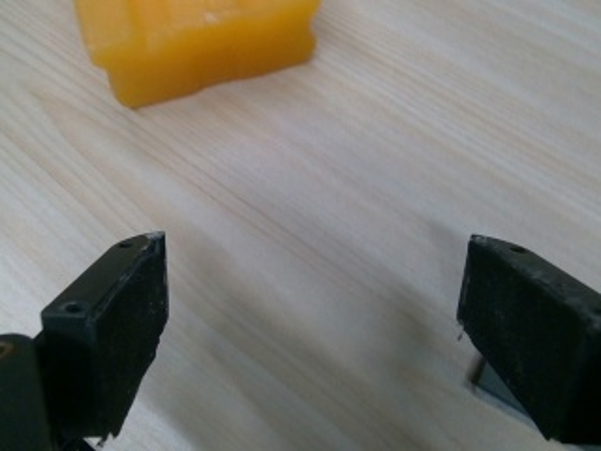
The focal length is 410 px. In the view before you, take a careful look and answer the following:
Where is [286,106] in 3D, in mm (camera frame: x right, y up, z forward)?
(-5, 41, 141)

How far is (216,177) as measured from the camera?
0.133 m

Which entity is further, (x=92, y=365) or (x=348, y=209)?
(x=348, y=209)

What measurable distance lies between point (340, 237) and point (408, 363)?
0.138 ft

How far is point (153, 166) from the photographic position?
0.133 meters

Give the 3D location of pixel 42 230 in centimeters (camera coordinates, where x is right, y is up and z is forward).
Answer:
(-8.3, -0.2, 12.6)

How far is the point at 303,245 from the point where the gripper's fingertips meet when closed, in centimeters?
1.6

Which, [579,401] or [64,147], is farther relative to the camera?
[64,147]

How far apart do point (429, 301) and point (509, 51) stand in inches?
3.83

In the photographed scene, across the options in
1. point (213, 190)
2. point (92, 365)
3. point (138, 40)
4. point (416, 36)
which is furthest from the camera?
point (416, 36)

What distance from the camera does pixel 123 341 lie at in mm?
69

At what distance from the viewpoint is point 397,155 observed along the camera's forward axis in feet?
0.455

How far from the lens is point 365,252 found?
0.425 ft

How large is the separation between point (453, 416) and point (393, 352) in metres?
0.024

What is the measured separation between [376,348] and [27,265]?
111mm

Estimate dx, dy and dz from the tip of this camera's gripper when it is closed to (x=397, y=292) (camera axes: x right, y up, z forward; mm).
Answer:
(28, -14, 14)

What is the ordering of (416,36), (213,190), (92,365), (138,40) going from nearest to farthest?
(92,365), (138,40), (213,190), (416,36)

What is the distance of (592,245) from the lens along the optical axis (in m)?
0.136

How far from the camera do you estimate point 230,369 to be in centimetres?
11.8

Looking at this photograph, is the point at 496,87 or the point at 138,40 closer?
the point at 138,40

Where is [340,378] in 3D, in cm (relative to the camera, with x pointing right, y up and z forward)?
(1.2, -4.5, 12.0)

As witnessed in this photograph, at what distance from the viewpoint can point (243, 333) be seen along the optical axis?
121mm

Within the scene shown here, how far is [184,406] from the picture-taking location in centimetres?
11.5

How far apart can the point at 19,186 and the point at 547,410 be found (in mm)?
153

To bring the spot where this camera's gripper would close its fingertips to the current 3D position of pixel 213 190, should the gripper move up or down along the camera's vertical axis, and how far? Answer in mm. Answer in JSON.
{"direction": "up", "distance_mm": 18}

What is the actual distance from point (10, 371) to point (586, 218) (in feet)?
0.521

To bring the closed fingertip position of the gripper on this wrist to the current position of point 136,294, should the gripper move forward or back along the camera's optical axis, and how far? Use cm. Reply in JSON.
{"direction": "back", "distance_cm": 3.9}
